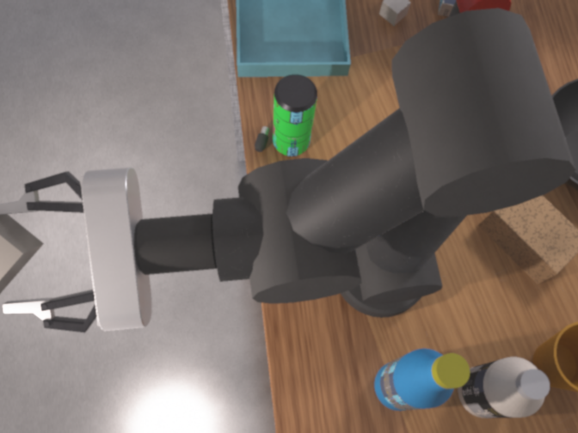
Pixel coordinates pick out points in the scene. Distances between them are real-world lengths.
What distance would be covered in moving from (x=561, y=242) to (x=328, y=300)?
1.005 ft

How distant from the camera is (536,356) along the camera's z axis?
0.744 m

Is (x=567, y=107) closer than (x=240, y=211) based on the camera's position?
No

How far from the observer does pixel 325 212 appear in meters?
0.444

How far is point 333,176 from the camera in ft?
1.434

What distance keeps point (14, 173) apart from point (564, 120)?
4.259ft

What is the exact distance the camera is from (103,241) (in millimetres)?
485

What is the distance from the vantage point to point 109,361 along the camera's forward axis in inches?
54.99

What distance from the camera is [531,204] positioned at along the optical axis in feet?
2.511

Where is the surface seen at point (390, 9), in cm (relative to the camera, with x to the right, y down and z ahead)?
(15.3, -31.4, 89.7)

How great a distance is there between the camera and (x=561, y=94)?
837 millimetres

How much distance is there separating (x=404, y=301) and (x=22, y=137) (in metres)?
1.225

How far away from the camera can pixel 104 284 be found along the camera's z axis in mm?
490

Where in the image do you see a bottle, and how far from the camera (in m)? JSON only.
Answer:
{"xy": [421, 380], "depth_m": 0.574}

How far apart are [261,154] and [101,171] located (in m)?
0.370

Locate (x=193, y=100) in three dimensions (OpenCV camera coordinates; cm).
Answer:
(-26.1, -31.8, 163.1)

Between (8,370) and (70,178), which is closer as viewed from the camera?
(70,178)

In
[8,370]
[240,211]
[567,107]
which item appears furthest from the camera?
[8,370]
